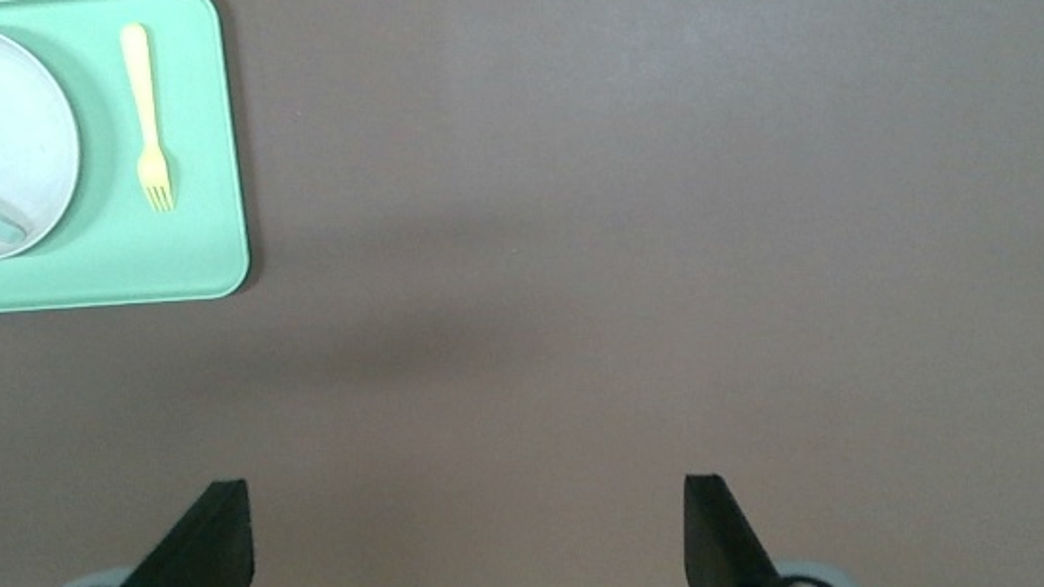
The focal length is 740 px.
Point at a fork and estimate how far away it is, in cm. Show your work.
Location: (143, 115)
Endpoints: (131, 23), (159, 210)
Span in the image = √((159 - 131)² + (210 - 23)²) = 189 px
Actual span ≈ 15.7 cm
Distance = focal length × actual span / span in the image = 740 × 15.7 / 189 = 61.5 cm
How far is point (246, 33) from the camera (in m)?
0.612
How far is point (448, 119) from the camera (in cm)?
61.4
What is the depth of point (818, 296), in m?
0.620
